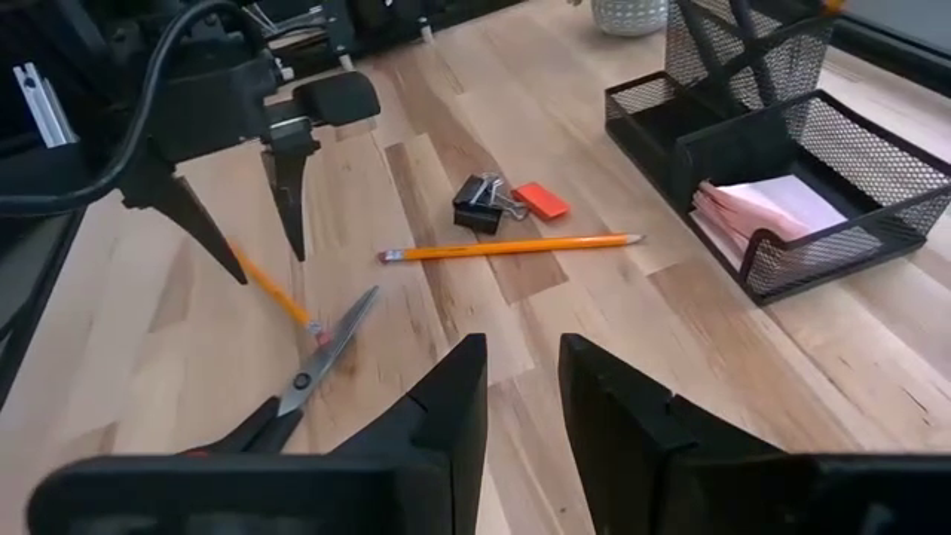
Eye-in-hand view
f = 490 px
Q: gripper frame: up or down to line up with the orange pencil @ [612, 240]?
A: In the gripper's own frame, the vertical direction toward the orange pencil @ [612, 240] is down.
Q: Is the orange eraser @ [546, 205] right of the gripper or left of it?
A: right
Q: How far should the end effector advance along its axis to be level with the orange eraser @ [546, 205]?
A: Still 25.6 cm.
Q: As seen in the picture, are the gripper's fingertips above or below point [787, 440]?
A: The gripper's fingertips appear above point [787, 440] in the picture.
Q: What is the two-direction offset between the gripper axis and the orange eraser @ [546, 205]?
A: The in-plane displacement from the gripper axis to the orange eraser @ [546, 205] amounts to 3.3 cm right and 2.5 cm down.
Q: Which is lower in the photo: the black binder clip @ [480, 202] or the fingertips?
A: In the photo, the fingertips appear lower than the black binder clip @ [480, 202].
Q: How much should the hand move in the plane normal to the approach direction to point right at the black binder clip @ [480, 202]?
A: The alignment correction needed for the black binder clip @ [480, 202] in gripper coordinates is 1.5 cm left and 2.6 cm down.
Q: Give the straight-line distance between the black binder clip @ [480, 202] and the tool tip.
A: The fingertips are 26.9 cm from the black binder clip @ [480, 202].
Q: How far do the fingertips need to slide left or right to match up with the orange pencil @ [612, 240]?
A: Something like 7.4 cm right.
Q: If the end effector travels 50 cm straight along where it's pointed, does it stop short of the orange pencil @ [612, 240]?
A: no
